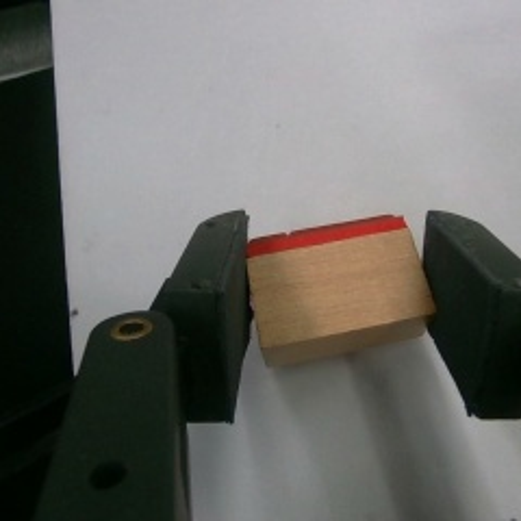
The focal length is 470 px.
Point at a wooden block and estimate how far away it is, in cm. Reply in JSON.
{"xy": [339, 291], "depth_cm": 9.3}
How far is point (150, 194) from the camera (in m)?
0.141
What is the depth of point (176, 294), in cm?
7.2
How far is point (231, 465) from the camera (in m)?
0.105
